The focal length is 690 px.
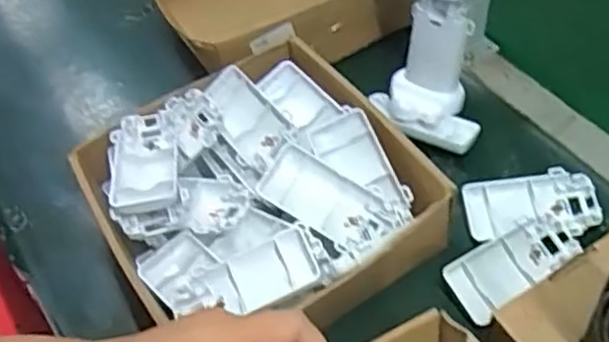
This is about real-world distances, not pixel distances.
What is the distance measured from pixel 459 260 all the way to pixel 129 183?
236mm

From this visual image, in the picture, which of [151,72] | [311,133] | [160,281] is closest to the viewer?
[160,281]

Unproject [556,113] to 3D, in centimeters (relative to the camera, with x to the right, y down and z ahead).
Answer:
(21.3, -4.9, 58.3)

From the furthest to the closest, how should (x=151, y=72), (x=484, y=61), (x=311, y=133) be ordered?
(x=151, y=72)
(x=484, y=61)
(x=311, y=133)

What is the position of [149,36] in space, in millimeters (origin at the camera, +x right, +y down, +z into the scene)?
(-161, -140, 716)

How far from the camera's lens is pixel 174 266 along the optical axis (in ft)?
1.553

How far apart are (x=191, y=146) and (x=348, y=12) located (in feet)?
0.626

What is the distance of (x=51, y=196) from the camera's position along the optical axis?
0.562 meters

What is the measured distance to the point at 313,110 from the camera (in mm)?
537

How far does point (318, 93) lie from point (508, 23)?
211mm

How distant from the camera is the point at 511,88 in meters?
0.603

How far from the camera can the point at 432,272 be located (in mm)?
482

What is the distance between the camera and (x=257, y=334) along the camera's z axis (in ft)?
1.109

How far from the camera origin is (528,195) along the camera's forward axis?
525mm

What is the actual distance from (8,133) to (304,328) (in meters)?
0.387

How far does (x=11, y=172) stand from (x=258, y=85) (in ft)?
0.745

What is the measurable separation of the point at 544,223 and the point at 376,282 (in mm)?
132

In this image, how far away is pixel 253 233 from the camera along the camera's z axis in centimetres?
48.1

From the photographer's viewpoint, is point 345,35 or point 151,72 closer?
point 345,35

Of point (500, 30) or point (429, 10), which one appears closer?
point (429, 10)

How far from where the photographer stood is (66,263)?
21.00 inches

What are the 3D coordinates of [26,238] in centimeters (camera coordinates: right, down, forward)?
(-22.2, 5.4, 55.2)

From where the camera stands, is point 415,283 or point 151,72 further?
point 151,72
